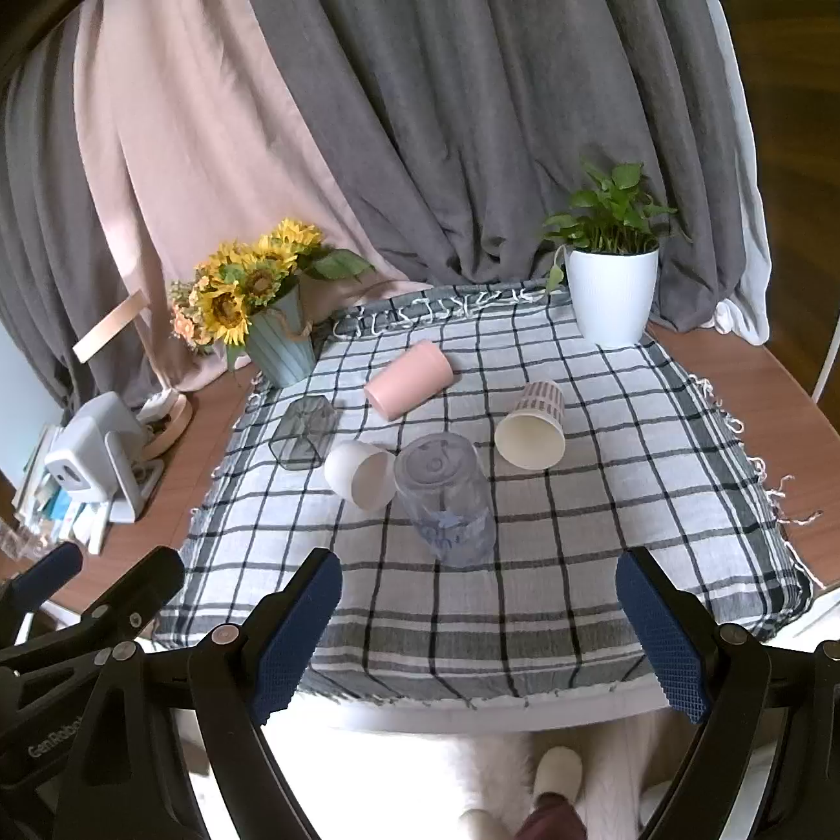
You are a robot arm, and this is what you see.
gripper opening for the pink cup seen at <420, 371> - 6.7 centimeters
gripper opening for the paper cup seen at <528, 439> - 6.5 centimeters
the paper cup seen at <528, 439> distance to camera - 40.8 centimeters
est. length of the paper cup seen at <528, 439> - 9.4 centimeters
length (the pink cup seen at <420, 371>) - 11.6 centimeters
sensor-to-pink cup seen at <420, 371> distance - 50.6 centimeters
